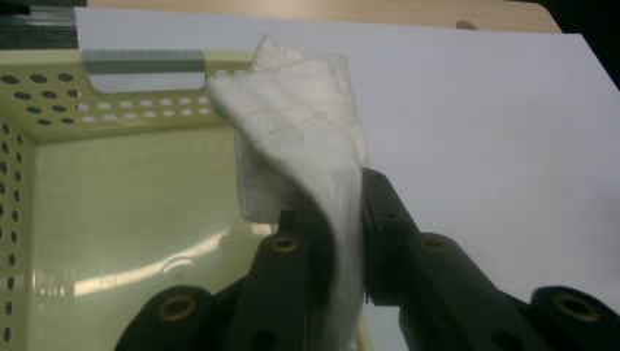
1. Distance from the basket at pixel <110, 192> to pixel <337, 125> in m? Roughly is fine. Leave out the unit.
0.24
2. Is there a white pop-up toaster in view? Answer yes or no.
no
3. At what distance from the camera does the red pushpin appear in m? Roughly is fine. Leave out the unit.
no red pushpin in view
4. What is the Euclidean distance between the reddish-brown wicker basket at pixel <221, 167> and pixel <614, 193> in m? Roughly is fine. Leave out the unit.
not in frame
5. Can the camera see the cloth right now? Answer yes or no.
yes
